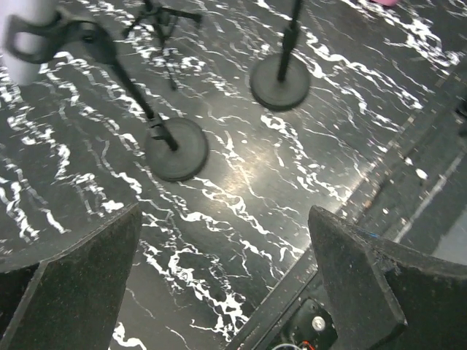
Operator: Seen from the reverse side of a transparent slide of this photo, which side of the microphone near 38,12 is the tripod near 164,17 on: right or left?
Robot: left
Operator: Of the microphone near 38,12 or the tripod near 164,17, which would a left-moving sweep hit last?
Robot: the microphone
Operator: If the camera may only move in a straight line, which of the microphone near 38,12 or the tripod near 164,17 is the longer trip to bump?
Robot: the tripod
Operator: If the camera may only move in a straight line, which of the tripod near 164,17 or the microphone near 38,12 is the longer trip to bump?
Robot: the tripod
